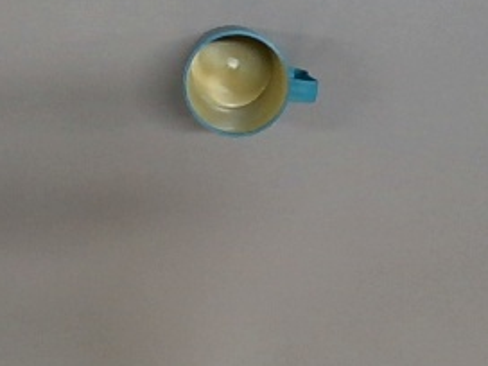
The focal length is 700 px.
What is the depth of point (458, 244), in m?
0.666
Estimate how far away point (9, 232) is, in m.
0.656
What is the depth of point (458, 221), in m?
0.661
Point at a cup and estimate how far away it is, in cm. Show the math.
Location: (241, 81)
Edge pixels: (195, 47), (276, 117)
Apparent span = √((276 - 195)² + (117 - 47)²) = 107 px
Physical span ≈ 9.4 cm
Distance = focal length × physical span / apparent span = 700 × 9.4 / 107 = 61.5 cm
